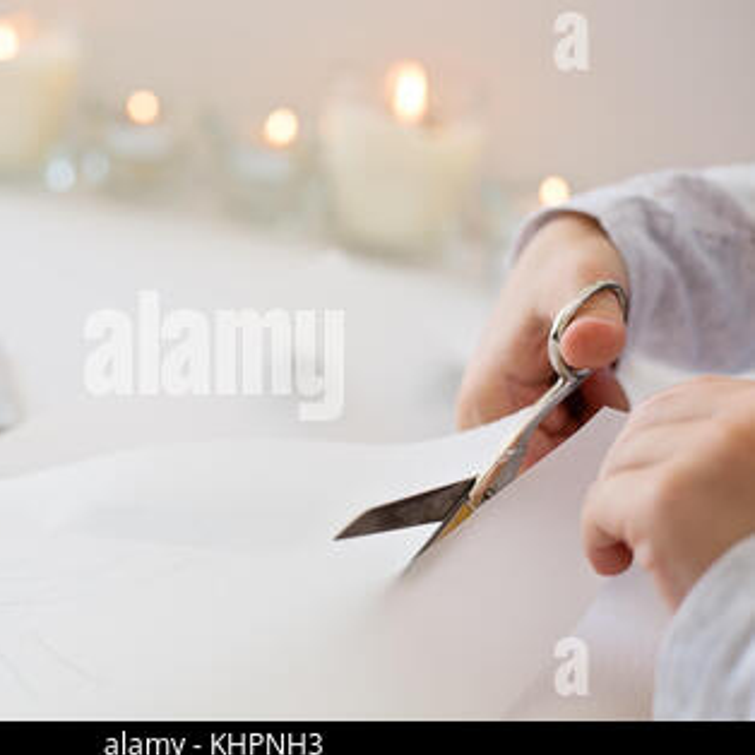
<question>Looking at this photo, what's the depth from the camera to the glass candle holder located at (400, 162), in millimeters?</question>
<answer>Approximately 1201 millimeters.</answer>
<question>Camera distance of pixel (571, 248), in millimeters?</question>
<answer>Roughly 918 millimeters.</answer>
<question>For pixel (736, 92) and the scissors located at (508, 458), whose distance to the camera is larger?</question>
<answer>Pixel (736, 92) sits farther back.</answer>
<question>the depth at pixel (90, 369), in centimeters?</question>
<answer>Estimated at 101.6 centimeters.</answer>
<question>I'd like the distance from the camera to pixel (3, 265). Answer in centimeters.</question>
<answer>Pixel (3, 265) sits about 113.1 centimeters away.</answer>
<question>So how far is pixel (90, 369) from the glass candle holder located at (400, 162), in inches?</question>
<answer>10.7 inches or so.</answer>
